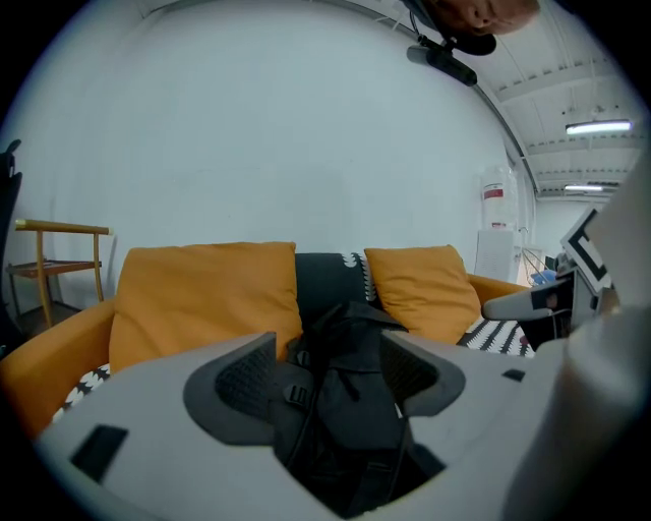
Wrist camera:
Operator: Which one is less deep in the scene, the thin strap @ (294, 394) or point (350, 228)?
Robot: thin strap @ (294, 394)
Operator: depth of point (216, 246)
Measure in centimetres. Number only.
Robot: 34
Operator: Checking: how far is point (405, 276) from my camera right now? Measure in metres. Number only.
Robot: 0.44
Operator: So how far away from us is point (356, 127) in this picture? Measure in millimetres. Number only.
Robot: 521
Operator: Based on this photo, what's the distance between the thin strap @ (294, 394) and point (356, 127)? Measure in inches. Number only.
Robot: 33
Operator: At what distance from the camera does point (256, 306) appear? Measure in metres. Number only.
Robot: 0.29
